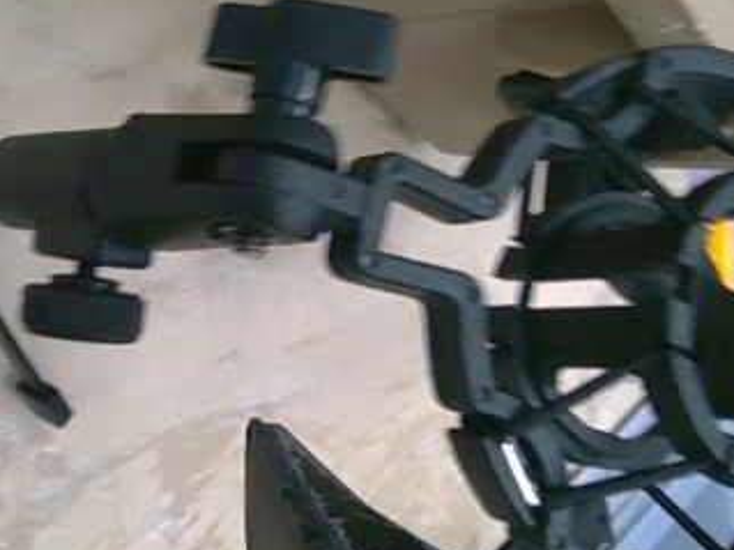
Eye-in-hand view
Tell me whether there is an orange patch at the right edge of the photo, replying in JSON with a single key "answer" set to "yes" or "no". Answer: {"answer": "yes"}
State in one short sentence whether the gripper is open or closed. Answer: It's not clear whether the gripper is open or closed, as only one dark pointed shape that may be part of it is in view.
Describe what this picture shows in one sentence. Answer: A black jointed stand with knobs and a round, cord-strung holder is seen close up over a pale, mottled surface, with a dark pointed shape jutting in from the bottom edge.
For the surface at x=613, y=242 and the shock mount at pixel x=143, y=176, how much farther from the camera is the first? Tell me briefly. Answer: Close to 1.1 inches.
